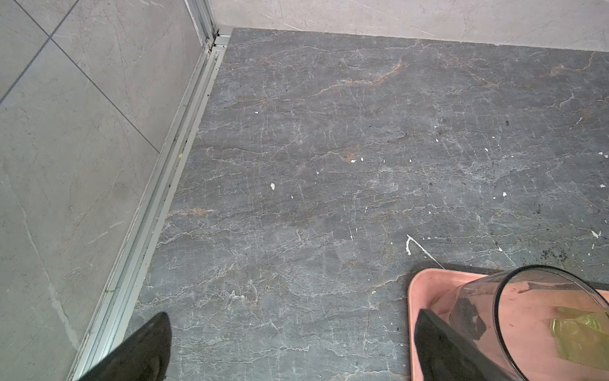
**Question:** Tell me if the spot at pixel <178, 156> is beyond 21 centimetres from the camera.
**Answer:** yes

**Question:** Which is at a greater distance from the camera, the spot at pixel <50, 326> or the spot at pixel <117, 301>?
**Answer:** The spot at pixel <117, 301>.

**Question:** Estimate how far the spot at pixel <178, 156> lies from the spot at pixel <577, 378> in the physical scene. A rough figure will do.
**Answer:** approx 50 centimetres

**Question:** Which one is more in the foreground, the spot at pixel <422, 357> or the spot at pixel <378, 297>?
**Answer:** The spot at pixel <422, 357> sits closer.

